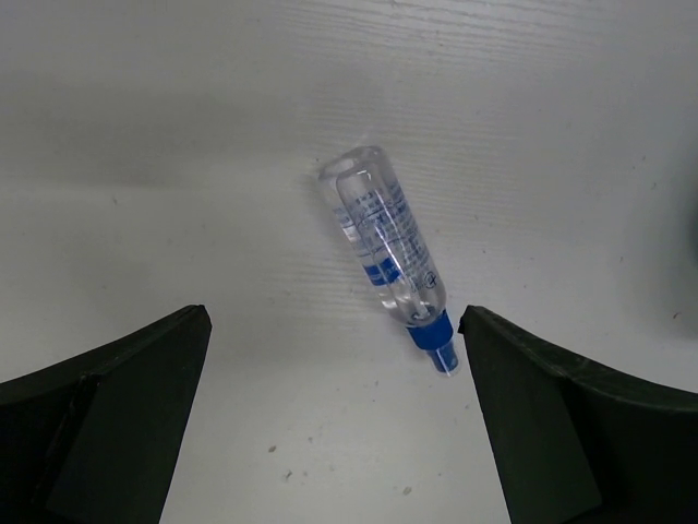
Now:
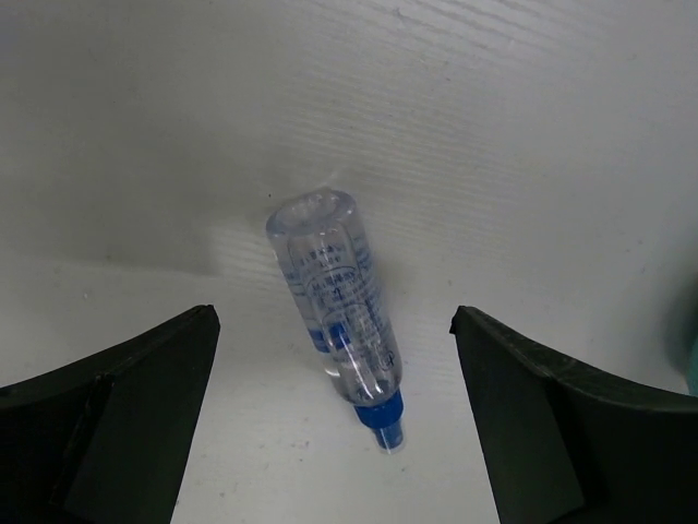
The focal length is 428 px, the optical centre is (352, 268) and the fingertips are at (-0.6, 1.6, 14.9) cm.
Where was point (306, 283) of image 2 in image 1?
[356, 225]
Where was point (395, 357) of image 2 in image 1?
[436, 277]
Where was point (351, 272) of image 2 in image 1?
[390, 213]
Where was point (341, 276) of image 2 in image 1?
[382, 218]
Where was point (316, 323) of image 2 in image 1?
[369, 259]
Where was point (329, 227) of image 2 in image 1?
[365, 170]
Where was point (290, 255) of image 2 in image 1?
[340, 201]
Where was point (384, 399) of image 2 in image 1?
[433, 319]
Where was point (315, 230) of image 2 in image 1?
[354, 171]
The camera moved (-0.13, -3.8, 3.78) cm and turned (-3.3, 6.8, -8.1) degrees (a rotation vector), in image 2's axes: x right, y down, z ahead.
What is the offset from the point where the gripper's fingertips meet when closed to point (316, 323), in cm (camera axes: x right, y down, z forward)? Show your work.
Same point in image 1: (369, 259)
Lens distortion: small
With the camera's turn undone = (369, 259) rotated by (3.3, -6.8, 8.1) degrees = (321, 233)
Parallax in y = 233 - 323 = -90 px
Pixels from centre = 233 - 268 = -35 px
Depth = (focal length * move down - pixels from centre * move ahead) / parallax = (428 * (-3.8) - (-35) * 3.78) / (-90) = (-1626.4 - (-132.3)) / (-90) = -1494.1 / (-90) = 16.6 cm
Right of the camera = (x - centre x) * depth / focal length = (316 - 352) * 16.6 / 428 = -1.4 cm
Down from the camera = (y - centre y) * depth / focal length = (323 - 268) * 16.6 / 428 = 2.1 cm
Offset = (right, down, depth) - fingertips = (-1.4, 2.1, 16.6) - (-0.6, 1.6, 14.9) = (-0.8, 0.5, 1.7) cm
Between the fingers? maybe
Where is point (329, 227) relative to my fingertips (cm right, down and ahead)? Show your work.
Same point in image 1: (365, 170)
Lens distortion: small
With the camera's turn undone = (365, 170) rotated by (3.3, -6.8, 8.1) degrees = (330, 143)
Parallax in y = 143 - 227 = -84 px
Pixels from centre = 143 - 268 = -125 px
Depth = (focal length * move down - pixels from centre * move ahead) / parallax = (428 * (-3.8) - (-125) * 3.78) / (-84) = (-1626.4 - (-472.5)) / (-84) = -1153.9 / (-84) = 13.7 cm
Right of the camera = (x - centre x) * depth / focal length = (329 - 352) * 13.7 / 428 = -0.7 cm
Down from the camera = (y - centre y) * depth / focal length = (227 - 268) * 13.7 / 428 = -1.3 cm
Offset = (right, down, depth) - fingertips = (-0.7, -1.3, 13.7) - (-0.6, 1.6, 14.9) = (-0.1, -2.9, -1.2) cm
Between the fingers? no
